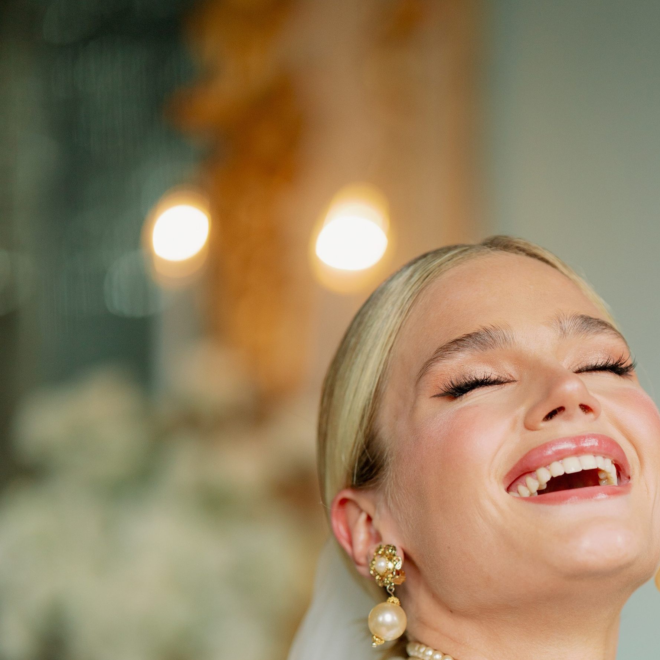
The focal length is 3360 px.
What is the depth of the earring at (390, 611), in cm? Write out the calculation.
Edge pixels: (387, 544), (387, 642)
True size ≈ 4.7 cm
Size in the image = 642 - 544 = 98 px
Depth = focal length · true size / size in the image = 3360 · 4.7 / 98 = 161.1 cm
